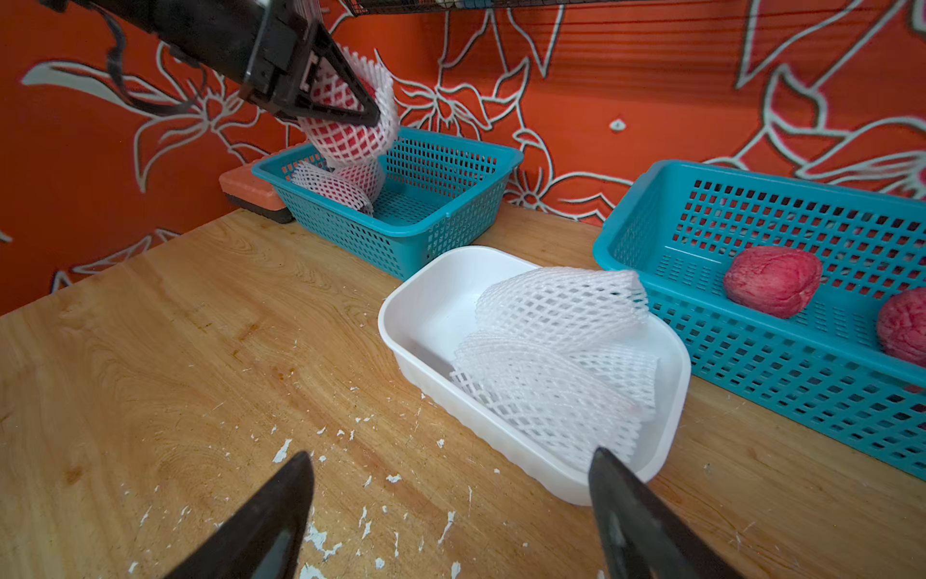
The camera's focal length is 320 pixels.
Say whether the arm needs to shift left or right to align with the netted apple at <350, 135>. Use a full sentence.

Relative to my fingers, the netted apple at <350, 135> is on my left.

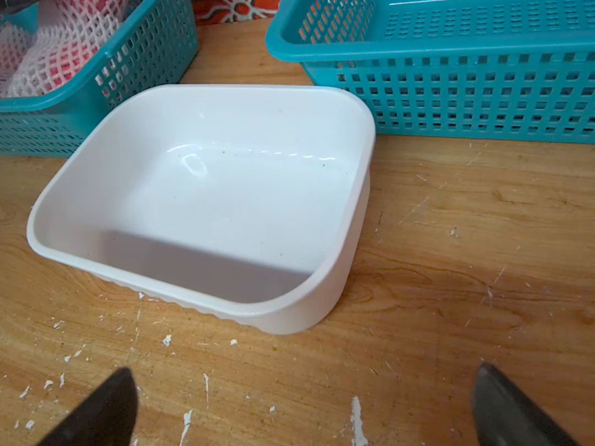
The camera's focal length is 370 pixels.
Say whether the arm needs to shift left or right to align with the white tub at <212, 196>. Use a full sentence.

Relative to my fingers, the white tub at <212, 196> is on my left.

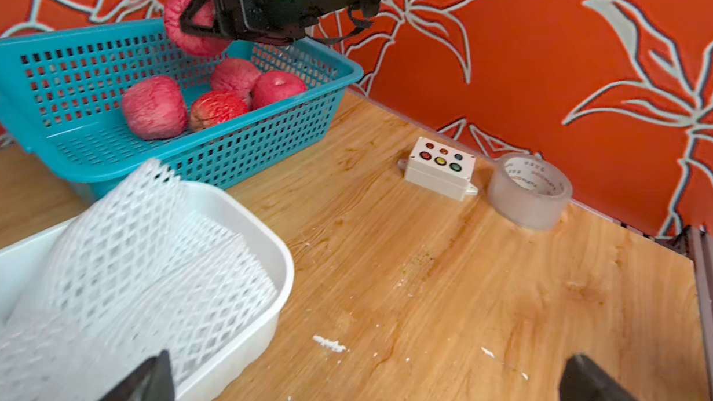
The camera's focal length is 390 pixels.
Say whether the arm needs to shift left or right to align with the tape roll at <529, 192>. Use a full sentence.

Relative to my fingers, the tape roll at <529, 192> is on my right.

